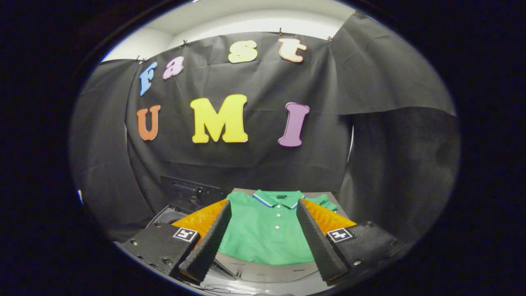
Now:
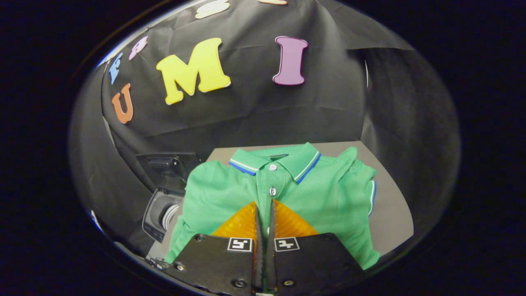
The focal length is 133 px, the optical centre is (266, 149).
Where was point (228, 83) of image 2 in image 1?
[246, 139]
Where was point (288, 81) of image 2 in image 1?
[289, 143]
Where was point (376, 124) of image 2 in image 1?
[354, 178]
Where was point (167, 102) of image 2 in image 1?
[194, 140]
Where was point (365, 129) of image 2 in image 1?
[345, 183]
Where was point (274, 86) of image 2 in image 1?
[279, 146]
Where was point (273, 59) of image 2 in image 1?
[281, 123]
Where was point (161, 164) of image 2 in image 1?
[187, 189]
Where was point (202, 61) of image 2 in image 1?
[230, 115]
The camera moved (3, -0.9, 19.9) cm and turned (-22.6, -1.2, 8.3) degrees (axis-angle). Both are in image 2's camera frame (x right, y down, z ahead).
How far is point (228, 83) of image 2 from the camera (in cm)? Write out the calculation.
Same point in image 1: (246, 139)
Lens distortion: too large to triangulate
Estimated depth ≈ 49.8 cm
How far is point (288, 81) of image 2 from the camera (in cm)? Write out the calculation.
Same point in image 1: (289, 143)
Lens distortion: too large to triangulate
Estimated depth ≈ 51.6 cm
